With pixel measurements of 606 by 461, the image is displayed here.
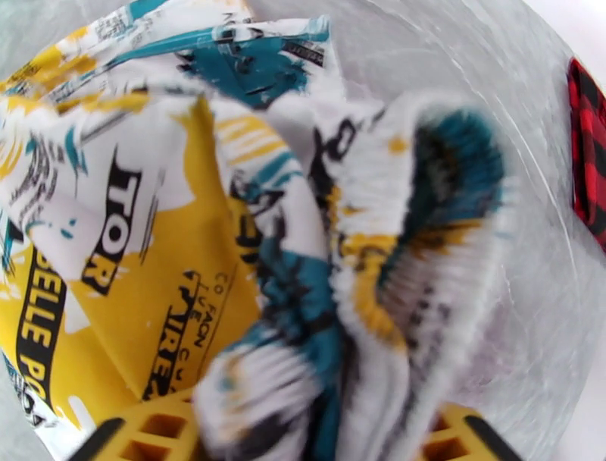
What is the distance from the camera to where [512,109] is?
20.5 cm

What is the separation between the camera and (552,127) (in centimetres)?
22.1

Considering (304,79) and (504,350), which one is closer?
(304,79)

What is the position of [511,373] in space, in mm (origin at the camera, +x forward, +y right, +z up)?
(215, 195, -122)

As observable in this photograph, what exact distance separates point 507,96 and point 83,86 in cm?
31.2

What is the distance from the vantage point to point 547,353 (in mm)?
228

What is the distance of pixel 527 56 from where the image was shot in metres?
0.214

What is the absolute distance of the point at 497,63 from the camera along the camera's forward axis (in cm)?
20.2

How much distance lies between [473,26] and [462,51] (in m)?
0.047

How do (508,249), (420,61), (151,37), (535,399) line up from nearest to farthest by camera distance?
(151,37) < (420,61) < (508,249) < (535,399)

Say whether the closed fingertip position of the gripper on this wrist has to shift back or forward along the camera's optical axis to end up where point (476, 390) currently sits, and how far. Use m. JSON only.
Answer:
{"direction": "forward", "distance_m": 0.114}

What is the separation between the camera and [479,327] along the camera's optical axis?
20.1 cm

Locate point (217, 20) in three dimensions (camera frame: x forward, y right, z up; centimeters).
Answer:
(13.6, -4.2, 11.6)

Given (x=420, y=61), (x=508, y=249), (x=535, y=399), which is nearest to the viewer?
(x=420, y=61)

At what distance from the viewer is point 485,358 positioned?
0.204 meters

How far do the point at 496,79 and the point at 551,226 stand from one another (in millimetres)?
141

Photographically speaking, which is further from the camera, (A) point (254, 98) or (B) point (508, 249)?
(B) point (508, 249)

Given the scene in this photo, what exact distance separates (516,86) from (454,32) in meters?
0.079

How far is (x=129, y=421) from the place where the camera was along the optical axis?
0.194ft

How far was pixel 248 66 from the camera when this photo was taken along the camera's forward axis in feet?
0.470

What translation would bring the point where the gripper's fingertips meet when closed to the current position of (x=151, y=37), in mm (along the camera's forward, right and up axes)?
(44, -82, 158)

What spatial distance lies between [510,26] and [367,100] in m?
0.230

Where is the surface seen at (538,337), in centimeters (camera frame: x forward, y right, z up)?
(22.2, 23.1, -9.5)

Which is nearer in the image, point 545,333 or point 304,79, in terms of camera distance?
point 304,79

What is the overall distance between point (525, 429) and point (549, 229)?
232 millimetres

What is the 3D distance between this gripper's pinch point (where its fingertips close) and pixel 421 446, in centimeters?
4.4

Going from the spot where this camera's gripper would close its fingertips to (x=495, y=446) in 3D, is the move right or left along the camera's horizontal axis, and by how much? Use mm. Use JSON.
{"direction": "right", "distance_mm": 41}
